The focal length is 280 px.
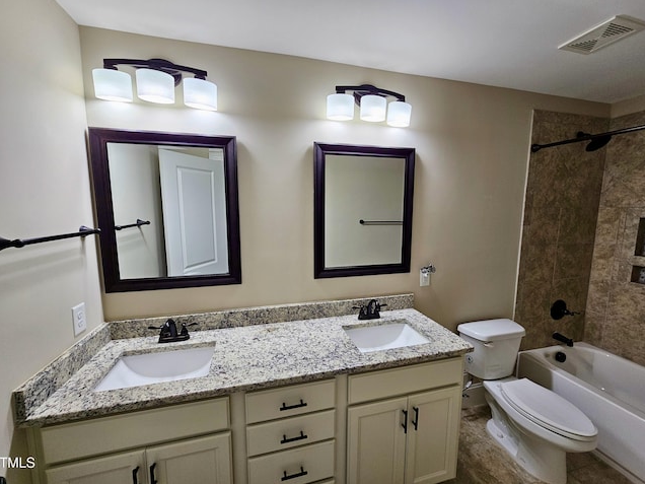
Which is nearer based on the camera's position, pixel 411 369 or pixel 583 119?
pixel 411 369

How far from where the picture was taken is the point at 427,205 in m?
1.85

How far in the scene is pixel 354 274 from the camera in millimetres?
1764

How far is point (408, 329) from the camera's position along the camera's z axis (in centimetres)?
167

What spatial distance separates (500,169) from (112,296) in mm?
2475

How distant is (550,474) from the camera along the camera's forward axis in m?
1.59

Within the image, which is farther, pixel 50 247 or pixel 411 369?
pixel 411 369

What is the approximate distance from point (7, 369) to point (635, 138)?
3.60 meters

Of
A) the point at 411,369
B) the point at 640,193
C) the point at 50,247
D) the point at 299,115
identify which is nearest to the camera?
the point at 50,247

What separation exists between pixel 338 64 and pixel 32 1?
1.26 metres

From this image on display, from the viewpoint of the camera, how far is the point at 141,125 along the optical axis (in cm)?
136

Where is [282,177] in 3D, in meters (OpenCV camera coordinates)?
(-0.22, -0.36, 1.58)

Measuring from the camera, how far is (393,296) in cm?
184

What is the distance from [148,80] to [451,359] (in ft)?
6.22

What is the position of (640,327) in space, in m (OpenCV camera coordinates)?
(2.29, 0.61, 2.06)

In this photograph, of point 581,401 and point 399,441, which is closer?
point 399,441

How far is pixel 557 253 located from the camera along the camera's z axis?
219 centimetres

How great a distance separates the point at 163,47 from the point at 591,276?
131 inches

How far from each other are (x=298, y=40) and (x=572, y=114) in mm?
2077

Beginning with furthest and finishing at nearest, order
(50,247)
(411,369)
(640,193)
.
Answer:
(640,193) → (411,369) → (50,247)

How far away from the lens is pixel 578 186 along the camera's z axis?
2.18m

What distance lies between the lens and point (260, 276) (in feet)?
5.30

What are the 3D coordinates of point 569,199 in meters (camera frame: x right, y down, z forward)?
(1.88, -0.32, 2.17)
